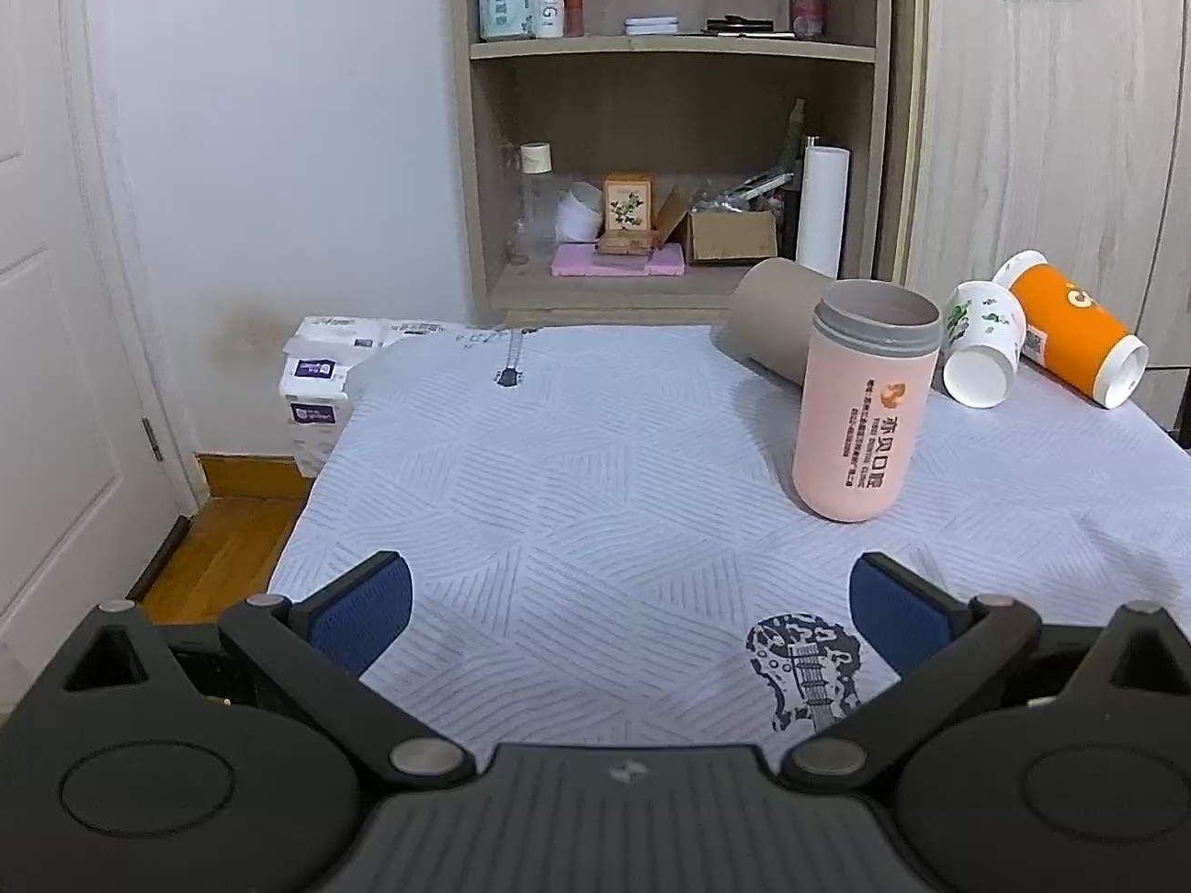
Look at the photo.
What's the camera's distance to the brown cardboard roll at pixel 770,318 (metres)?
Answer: Depth: 0.447 m.
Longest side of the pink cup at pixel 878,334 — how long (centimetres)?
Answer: It's 12.2 cm long.
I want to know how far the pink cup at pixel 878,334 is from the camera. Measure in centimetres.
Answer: 28.1 cm.
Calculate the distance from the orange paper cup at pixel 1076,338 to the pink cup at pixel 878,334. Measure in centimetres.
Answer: Just about 29.1 cm.
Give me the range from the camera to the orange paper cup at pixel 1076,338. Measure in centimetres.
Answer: Its depth is about 44.5 cm.
